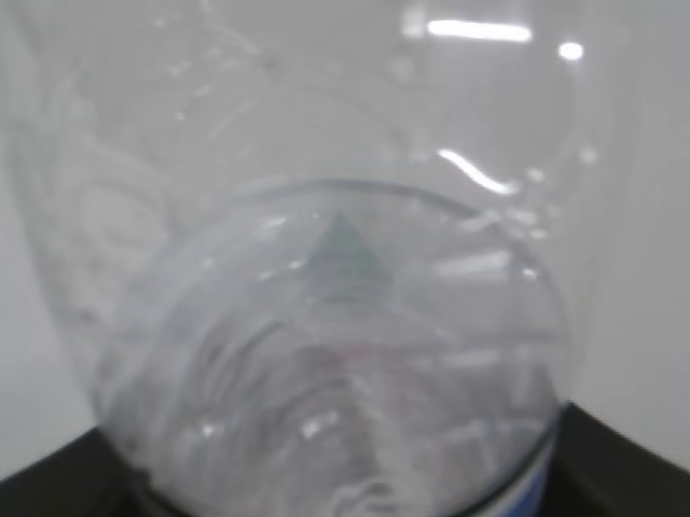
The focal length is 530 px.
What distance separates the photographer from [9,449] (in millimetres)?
289

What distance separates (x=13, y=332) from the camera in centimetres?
33.1

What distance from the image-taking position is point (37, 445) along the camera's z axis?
0.300 m

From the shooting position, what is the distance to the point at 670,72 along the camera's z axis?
294 mm
